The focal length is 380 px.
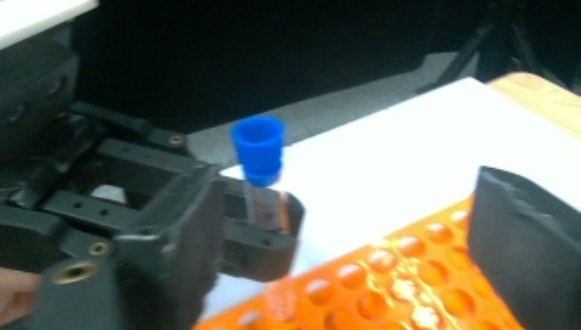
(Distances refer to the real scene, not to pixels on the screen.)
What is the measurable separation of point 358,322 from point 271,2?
1.028m

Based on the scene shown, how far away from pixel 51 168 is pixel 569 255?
0.554 feet

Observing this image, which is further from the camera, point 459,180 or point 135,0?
point 135,0

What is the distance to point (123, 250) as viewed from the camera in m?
0.071

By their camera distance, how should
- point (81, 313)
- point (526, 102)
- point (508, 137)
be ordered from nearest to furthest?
point (81, 313) → point (508, 137) → point (526, 102)

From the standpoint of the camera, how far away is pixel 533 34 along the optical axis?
1.266 meters

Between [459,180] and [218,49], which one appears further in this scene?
[218,49]

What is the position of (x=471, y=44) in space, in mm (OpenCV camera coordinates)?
(650, -432, 1330)

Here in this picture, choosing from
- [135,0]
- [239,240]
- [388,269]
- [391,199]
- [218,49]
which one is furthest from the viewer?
[218,49]

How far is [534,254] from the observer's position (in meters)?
0.072

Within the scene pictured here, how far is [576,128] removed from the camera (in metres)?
0.402

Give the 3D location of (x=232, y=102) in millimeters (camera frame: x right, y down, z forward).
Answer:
(-181, -199, 1215)

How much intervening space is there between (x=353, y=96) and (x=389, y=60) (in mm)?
184

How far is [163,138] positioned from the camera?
178mm

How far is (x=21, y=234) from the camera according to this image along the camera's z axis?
0.423 feet

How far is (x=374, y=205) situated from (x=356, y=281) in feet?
0.372

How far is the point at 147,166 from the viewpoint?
167mm

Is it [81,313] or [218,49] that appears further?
[218,49]

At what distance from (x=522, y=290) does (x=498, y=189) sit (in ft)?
0.071

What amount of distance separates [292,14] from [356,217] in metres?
0.931

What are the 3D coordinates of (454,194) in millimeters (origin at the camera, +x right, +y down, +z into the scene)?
(148, 27, 335)

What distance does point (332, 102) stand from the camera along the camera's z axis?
1.408 metres

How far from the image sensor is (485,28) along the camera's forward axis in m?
1.308
